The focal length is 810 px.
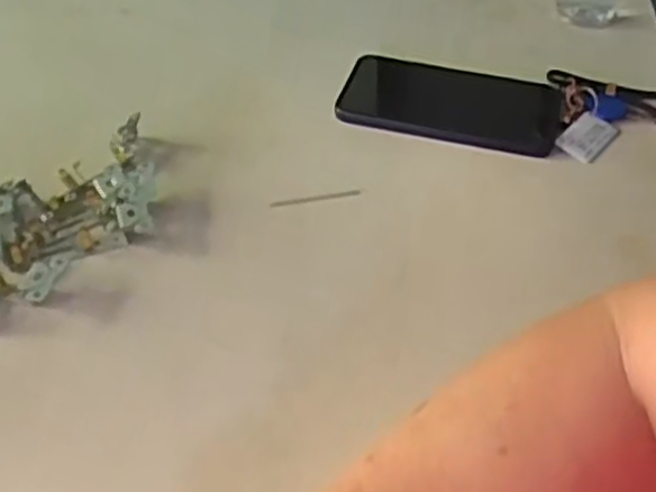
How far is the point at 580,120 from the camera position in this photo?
1.972 feet

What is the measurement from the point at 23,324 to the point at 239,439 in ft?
0.516

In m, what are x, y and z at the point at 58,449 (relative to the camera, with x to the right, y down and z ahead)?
(-0.137, 0.105, 0.444)

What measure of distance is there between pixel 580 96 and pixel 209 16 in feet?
1.001

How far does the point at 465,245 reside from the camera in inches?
20.73

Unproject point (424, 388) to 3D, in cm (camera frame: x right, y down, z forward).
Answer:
(5.4, 7.9, 45.1)

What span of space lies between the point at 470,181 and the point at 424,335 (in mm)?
128

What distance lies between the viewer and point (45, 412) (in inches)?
18.02

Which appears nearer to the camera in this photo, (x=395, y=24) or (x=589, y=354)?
(x=589, y=354)

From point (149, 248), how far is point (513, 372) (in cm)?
26.4

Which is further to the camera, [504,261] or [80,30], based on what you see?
[80,30]

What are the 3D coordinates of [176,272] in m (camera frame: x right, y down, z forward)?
(-0.093, 0.016, 0.525)

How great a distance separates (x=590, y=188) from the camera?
0.556 metres

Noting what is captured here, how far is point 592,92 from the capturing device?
2.003ft

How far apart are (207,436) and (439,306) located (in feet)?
0.521

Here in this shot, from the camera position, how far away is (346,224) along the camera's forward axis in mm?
544

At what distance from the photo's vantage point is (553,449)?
14.13 inches

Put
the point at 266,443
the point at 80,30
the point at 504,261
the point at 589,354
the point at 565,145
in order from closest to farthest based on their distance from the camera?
the point at 589,354
the point at 266,443
the point at 504,261
the point at 565,145
the point at 80,30

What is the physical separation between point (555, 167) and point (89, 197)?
12.61 inches

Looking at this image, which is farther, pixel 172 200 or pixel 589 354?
pixel 172 200

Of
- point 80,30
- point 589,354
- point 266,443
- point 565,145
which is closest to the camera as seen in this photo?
point 589,354

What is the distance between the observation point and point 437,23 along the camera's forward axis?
29.58 inches

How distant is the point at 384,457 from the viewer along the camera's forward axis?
0.368 metres
